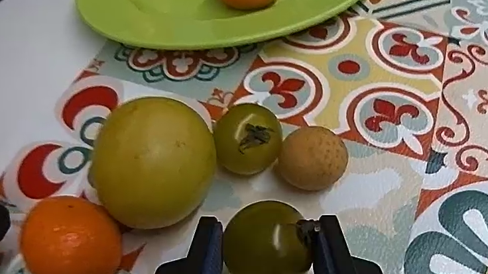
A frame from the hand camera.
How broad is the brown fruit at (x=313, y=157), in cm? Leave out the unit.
2.7
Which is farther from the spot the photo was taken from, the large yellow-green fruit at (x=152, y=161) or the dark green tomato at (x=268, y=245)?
large yellow-green fruit
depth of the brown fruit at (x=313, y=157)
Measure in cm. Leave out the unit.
15.3
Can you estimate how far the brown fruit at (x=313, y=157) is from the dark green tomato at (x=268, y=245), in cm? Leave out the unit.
5.1
